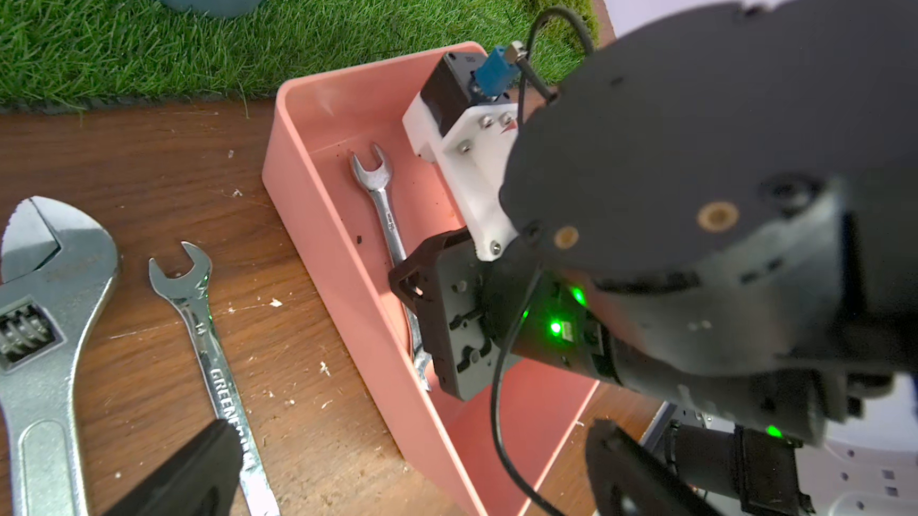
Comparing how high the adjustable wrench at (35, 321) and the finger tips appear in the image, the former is higher.
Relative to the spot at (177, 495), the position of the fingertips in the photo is higher.
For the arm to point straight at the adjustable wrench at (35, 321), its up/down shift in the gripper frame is 2.0 cm down.
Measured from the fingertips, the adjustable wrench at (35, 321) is 17.4 cm away.
